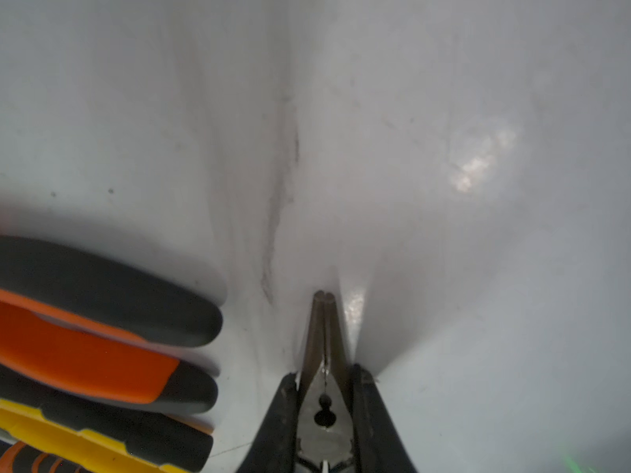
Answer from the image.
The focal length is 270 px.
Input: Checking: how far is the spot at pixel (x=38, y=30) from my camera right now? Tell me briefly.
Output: Measured from the camera, the spot at pixel (x=38, y=30) is 57 mm away.
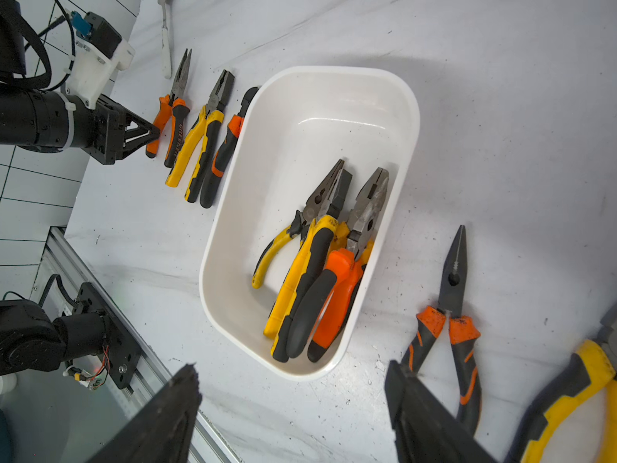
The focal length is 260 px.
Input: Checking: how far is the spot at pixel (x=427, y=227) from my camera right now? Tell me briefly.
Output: Measured from the camera, the spot at pixel (x=427, y=227) is 240 mm away.
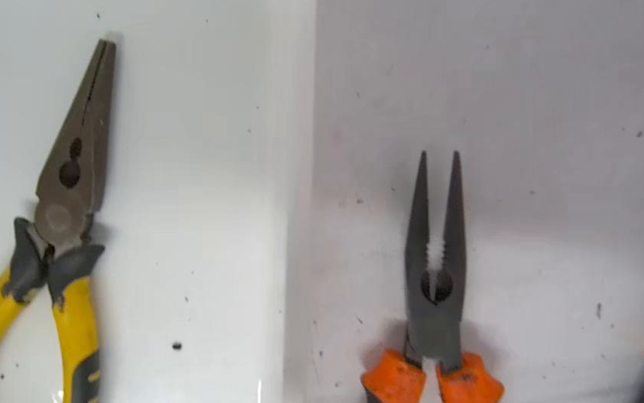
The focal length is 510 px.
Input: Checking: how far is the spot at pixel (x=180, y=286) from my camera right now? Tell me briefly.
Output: Measured from the camera, the spot at pixel (x=180, y=286) is 187 mm away.
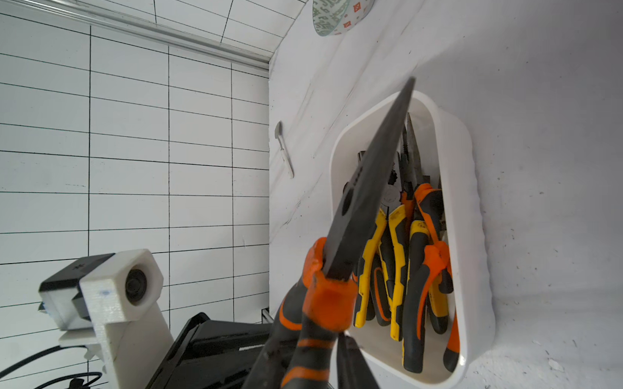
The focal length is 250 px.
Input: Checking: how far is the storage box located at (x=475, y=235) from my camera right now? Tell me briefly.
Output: Measured from the camera, the storage box located at (x=475, y=235) is 213 mm away.
